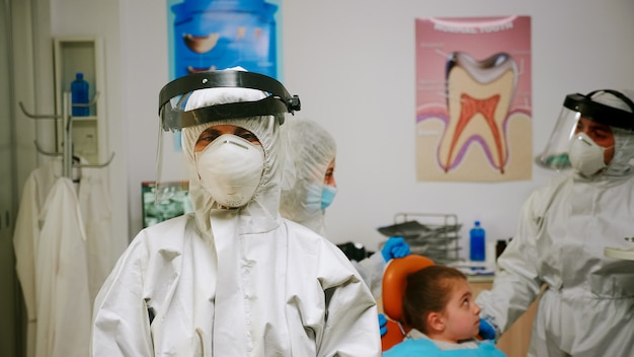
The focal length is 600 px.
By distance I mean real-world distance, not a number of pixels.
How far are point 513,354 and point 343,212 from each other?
4.11ft

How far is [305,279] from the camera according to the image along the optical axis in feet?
4.69

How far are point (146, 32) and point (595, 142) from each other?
8.35 feet

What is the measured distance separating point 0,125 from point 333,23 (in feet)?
6.31

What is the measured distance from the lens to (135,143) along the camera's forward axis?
11.7 feet

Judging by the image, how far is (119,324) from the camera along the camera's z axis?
132 cm

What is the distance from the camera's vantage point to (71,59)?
11.0ft

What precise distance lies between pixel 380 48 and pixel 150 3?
141cm

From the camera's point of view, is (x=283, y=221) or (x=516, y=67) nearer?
(x=283, y=221)

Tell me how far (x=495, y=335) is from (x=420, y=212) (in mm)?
1427

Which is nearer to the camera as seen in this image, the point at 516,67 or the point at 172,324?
the point at 172,324

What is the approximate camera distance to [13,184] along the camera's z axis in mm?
3104

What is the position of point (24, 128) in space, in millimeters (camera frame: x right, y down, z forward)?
(-1509, -259, 3109)

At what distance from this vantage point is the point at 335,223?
3.69 meters

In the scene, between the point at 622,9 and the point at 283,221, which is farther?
the point at 622,9

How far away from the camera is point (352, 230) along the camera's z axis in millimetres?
3686

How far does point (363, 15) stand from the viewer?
367cm

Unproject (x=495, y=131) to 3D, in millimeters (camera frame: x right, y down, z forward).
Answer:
(1097, -289, 3695)

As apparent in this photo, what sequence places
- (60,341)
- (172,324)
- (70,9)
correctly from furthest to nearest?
(70,9) > (60,341) > (172,324)

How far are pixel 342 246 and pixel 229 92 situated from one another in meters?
1.35

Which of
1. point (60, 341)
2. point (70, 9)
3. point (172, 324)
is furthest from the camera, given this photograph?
point (70, 9)

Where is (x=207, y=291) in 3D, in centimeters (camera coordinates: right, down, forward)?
(-25, 26, 139)

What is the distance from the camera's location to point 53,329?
9.39 ft
